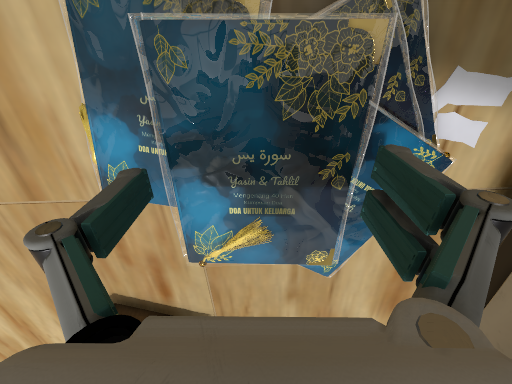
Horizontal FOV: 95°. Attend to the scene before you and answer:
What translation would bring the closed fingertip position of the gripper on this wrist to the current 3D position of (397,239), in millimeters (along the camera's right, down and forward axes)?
(60, 26, -28)

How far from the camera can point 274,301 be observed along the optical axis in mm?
396

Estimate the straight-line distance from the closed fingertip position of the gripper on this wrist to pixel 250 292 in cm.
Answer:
30.7

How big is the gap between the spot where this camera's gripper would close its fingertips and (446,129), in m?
0.233

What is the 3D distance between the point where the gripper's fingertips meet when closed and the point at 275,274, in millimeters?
268

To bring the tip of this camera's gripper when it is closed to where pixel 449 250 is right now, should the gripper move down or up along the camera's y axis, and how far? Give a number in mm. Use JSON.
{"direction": "down", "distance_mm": 19}

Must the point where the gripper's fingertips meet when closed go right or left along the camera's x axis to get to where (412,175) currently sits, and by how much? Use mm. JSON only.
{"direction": "right", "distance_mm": 61}

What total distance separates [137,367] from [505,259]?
0.390 metres

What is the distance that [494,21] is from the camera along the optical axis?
197mm

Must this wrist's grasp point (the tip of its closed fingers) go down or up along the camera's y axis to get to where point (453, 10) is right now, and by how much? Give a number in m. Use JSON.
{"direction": "up", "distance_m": 0.145}

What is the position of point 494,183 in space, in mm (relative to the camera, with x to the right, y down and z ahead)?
(279, -10, 274)

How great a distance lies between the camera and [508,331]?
0.858 feet

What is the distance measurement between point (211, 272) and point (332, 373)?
35.5cm

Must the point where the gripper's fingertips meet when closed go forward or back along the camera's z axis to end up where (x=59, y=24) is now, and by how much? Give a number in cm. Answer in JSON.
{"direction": "forward", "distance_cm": 7.4}

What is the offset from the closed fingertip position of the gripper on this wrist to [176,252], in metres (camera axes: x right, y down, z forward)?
(-0.118, 0.093, 0.212)

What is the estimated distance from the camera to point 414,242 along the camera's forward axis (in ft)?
0.313

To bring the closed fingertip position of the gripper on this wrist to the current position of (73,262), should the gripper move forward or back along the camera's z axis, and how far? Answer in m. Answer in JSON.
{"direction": "back", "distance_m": 0.060}

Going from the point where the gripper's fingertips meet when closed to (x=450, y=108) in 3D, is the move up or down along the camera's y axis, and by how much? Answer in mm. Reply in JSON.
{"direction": "up", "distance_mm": 78}

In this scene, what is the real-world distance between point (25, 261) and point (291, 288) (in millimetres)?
413

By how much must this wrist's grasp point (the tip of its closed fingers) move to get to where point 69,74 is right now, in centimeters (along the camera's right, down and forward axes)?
(-18.0, -10.7, 9.4)
